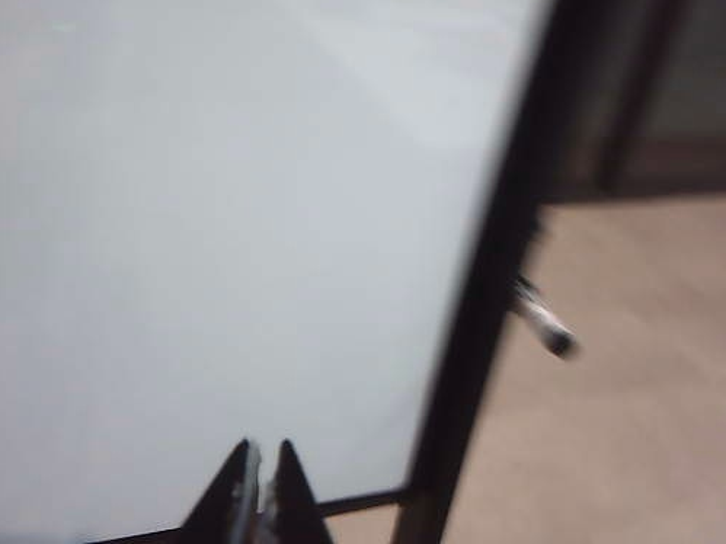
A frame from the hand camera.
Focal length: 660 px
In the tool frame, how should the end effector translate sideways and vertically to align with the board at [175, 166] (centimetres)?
Left by 7.1 cm; down by 7.7 cm.
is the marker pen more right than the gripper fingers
Yes.
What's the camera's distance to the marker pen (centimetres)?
40.1 cm.
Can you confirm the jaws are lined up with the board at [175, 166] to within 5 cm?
No.
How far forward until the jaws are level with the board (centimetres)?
22.0 cm.
